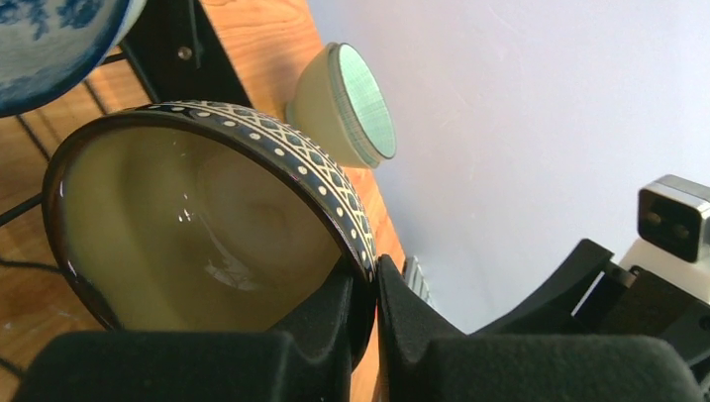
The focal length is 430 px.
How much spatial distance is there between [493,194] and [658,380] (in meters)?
0.641

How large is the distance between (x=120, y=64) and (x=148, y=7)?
52 millimetres

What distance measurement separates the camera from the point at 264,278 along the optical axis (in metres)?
0.175

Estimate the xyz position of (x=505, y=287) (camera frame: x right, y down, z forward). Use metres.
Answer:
(0.253, 0.146, 0.708)

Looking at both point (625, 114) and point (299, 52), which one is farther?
point (625, 114)

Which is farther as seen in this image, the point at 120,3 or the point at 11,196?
the point at 11,196

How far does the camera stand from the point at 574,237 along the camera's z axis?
64.6cm

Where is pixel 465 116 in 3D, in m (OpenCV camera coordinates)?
(0.158, -0.120, 0.604)

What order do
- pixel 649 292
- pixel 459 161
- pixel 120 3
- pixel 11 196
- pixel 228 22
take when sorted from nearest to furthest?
pixel 120 3
pixel 11 196
pixel 649 292
pixel 228 22
pixel 459 161

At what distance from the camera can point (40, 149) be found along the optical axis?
17.7 centimetres

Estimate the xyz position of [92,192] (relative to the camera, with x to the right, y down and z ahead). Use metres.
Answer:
(-0.088, -0.003, 0.145)

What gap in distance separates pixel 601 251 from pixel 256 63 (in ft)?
1.007

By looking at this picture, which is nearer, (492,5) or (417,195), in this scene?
(492,5)

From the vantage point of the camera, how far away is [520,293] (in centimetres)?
71.1

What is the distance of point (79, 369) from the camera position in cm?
3.3

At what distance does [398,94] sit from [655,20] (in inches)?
12.99

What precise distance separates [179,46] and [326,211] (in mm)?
129

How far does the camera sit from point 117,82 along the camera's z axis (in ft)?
0.740

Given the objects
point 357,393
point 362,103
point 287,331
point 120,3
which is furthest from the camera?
point 362,103

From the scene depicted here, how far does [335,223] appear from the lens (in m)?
0.116

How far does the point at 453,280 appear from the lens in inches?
28.33

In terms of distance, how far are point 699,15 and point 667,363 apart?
655 millimetres

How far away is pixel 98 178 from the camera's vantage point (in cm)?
14.3
